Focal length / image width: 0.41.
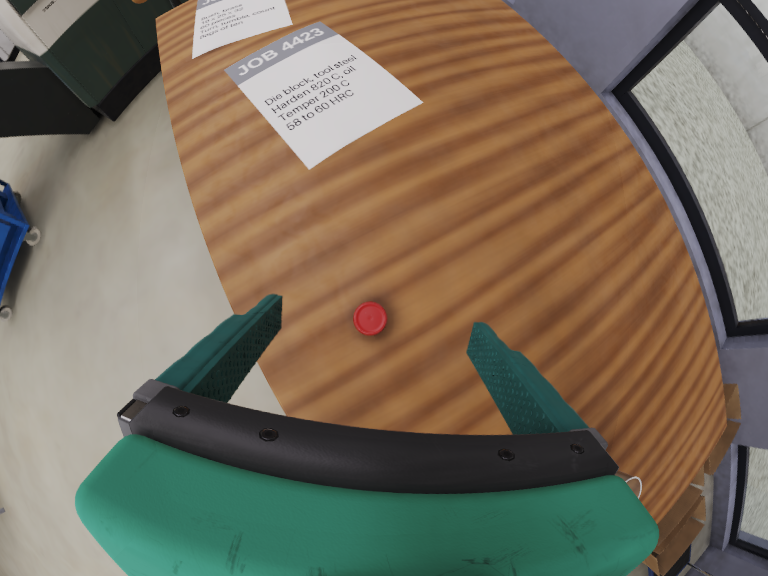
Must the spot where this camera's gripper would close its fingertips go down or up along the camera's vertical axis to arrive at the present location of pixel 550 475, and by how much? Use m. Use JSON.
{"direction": "down", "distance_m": 0.021}

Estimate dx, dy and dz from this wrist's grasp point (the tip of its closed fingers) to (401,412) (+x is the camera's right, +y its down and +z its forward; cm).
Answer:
(2.6, 12.6, 15.5)

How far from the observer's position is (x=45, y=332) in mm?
1050

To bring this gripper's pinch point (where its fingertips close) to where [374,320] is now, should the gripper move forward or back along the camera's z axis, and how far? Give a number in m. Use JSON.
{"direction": "forward", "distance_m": 0.148}

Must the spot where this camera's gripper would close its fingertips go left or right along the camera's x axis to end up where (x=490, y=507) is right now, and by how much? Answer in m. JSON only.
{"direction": "right", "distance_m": 0.026}

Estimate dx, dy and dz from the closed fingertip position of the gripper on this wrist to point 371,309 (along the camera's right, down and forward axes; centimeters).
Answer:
(-1.0, -0.1, 14.9)

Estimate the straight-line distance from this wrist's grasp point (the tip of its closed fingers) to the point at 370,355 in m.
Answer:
0.172

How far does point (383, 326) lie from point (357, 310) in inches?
1.36

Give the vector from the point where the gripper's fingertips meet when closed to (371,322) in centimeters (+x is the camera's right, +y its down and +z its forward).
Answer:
(-1.0, 1.4, 14.7)

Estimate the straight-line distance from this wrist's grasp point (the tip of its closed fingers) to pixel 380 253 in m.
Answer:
0.194

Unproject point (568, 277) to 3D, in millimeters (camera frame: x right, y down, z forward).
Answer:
(270, -15, 406)

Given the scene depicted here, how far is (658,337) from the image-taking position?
1.339ft

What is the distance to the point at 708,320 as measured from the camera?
0.429 meters

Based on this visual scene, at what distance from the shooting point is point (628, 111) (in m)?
1.305

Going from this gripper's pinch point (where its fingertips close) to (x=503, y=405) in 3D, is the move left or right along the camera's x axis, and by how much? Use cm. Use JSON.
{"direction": "right", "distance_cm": 6.4}

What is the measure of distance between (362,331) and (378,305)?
35 millimetres

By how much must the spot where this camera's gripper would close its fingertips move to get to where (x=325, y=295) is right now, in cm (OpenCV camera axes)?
(-6.6, -1.6, 16.9)

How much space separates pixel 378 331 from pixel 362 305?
1.36 inches

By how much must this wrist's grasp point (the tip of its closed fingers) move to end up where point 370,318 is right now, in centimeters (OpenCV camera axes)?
(-1.1, 0.9, 14.8)

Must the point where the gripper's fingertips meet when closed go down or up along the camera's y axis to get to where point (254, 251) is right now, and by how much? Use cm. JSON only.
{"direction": "up", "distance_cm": 7.2}
